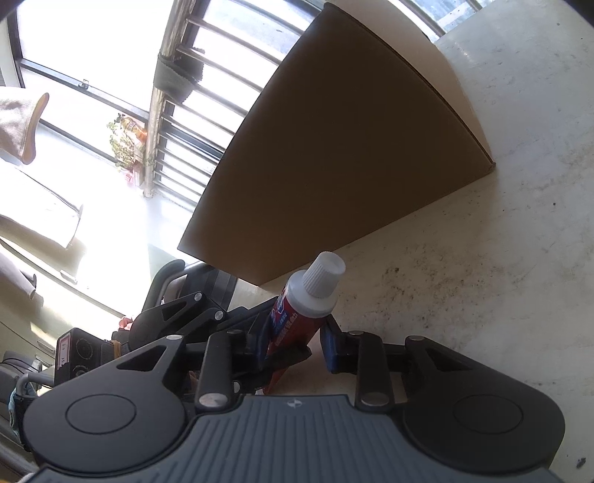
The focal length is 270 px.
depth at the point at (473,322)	9.9 centimetres
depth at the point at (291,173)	17.2 centimetres
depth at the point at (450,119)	11.3 centimetres
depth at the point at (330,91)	11.7 centimetres
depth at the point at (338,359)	9.2 centimetres
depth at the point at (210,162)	109.6 centimetres
